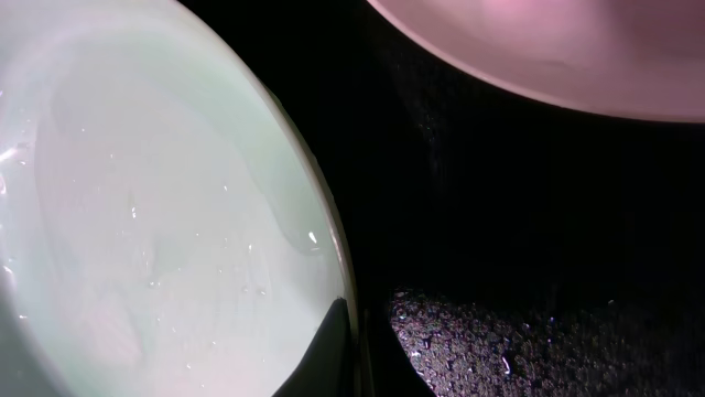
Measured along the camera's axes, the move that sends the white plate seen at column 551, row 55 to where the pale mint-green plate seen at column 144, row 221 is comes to 13 cm left, 4 cm down and 5 cm forward.
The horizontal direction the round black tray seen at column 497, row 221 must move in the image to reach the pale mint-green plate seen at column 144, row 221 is left.
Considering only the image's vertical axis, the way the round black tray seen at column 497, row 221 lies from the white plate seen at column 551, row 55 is down.
